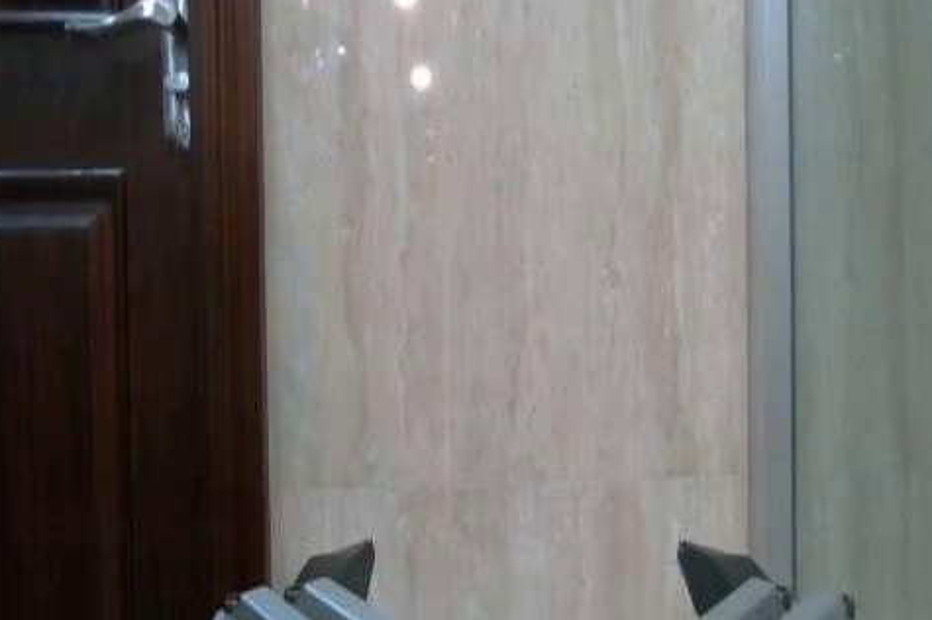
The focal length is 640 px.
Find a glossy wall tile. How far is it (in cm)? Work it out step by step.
Pixel: (503, 63)
Endpoints: (267, 248), (744, 244)
Size in the image = sqrt((744 - 267)^2 + (248 - 244)^2) = 477 px
Actual size: about 49.6 cm
Distance = focal length * actual size / size in the image = 640 * 49.6 / 477 = 66.5 cm
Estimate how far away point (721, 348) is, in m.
0.674
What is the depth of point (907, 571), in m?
0.683
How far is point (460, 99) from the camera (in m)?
0.657
